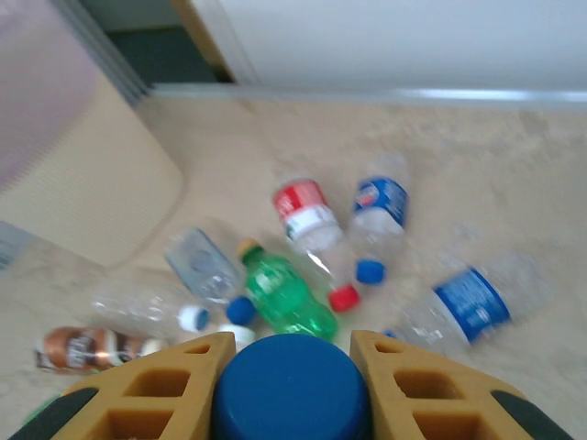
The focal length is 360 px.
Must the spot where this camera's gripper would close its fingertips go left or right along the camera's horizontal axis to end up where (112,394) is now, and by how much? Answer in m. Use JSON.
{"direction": "left", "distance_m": 0.032}

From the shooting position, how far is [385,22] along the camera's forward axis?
0.544m

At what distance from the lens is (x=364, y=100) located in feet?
1.861

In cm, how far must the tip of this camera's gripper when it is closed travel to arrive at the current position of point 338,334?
31.2

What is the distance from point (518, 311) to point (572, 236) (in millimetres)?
117

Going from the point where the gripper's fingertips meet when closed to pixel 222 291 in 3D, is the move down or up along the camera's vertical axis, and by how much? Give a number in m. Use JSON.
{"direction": "down", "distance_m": 0.053}

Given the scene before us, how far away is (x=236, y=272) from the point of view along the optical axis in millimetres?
433

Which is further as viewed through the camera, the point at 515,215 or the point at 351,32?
the point at 351,32

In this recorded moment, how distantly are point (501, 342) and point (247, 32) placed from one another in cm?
65.3

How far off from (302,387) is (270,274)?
31.7 centimetres

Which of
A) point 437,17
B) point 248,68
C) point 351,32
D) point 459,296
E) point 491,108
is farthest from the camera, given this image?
point 248,68

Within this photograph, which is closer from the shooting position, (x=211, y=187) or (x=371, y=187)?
(x=371, y=187)

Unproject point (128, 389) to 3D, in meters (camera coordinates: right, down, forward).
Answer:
(-0.029, 0.031, 0.064)

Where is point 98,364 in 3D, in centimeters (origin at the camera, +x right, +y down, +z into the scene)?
(-22.9, 17.4, 42.6)

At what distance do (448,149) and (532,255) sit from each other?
0.547 ft

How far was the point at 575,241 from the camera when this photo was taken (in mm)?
354

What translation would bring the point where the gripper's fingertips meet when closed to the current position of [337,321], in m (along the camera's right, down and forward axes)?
(0.050, 0.080, 0.302)

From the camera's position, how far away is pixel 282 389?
7.0 cm

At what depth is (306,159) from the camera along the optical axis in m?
0.543

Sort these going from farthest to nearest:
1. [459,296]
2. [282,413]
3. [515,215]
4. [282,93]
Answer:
[282,93] > [515,215] > [459,296] > [282,413]

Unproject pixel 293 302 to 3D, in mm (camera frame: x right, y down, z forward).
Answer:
(3, 86, 368)

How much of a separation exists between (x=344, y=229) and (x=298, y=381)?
38.9 cm

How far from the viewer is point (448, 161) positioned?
17.85 inches

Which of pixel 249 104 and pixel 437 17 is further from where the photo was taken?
pixel 249 104

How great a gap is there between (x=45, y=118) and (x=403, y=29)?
0.496 m

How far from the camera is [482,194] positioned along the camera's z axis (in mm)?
414

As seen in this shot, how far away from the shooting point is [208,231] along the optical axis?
536 millimetres
